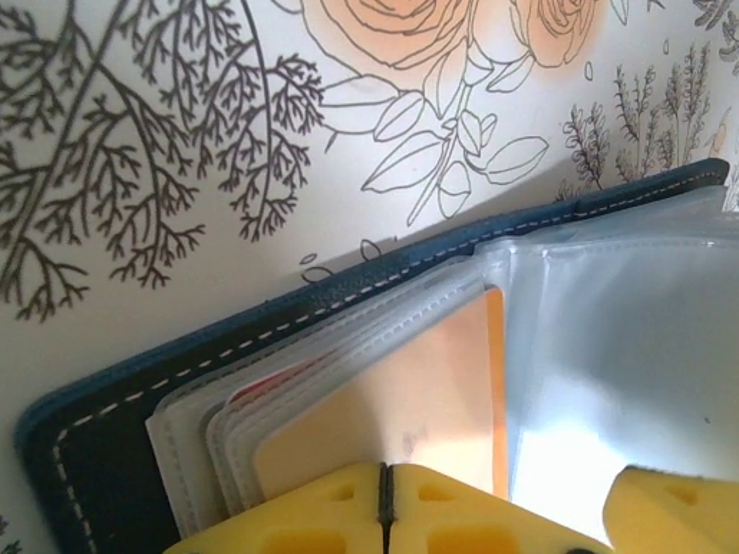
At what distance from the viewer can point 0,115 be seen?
5.0 centimetres

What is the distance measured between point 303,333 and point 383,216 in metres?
0.022

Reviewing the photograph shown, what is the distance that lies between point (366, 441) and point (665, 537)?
5.8 cm

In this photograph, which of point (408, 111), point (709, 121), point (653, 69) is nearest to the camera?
point (408, 111)

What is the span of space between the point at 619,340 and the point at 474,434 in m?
0.034

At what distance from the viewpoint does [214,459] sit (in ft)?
0.237

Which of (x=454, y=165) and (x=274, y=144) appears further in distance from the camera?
(x=454, y=165)

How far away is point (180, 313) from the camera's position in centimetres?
6.8

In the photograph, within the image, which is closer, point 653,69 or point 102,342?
point 102,342

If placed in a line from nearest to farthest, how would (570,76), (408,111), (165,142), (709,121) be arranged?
1. (165,142)
2. (408,111)
3. (570,76)
4. (709,121)

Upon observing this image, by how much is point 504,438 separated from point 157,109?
9.5cm

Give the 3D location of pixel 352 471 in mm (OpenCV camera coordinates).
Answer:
(-3, 30, 86)

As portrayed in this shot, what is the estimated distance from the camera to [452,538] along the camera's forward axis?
7.0cm

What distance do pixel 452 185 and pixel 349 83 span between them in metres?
0.030

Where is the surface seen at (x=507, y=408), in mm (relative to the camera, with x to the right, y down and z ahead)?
(29, 28, 118)

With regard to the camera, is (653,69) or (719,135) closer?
(653,69)

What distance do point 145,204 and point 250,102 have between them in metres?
0.017

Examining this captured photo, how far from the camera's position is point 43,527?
0.213 feet

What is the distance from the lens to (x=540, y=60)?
0.338 feet

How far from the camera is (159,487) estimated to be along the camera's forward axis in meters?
0.071

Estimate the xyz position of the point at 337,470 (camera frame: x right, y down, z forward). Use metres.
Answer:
(-0.005, 0.030, 0.086)

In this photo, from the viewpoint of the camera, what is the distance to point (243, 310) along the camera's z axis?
0.246 feet

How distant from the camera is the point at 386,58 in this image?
0.255 feet
